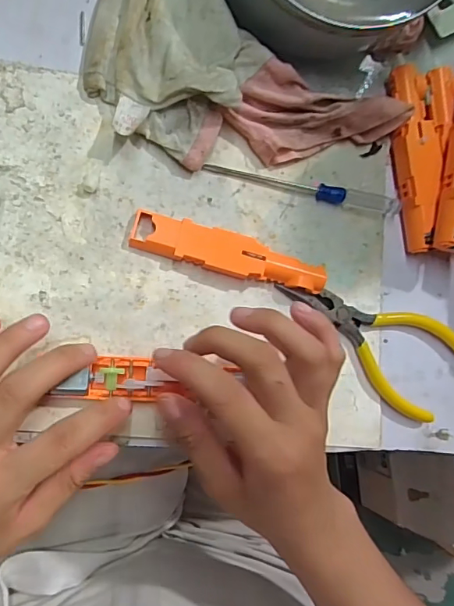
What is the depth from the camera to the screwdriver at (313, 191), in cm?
29.4
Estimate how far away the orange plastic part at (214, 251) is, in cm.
27.8
